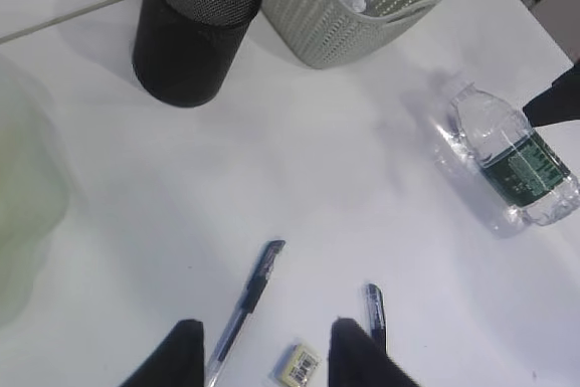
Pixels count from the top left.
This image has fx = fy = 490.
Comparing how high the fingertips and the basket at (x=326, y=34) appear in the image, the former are lower.
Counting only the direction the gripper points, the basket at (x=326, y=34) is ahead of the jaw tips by 35.9 cm.
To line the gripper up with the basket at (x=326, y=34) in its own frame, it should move 5.4 cm to the right and 7.2 cm up.
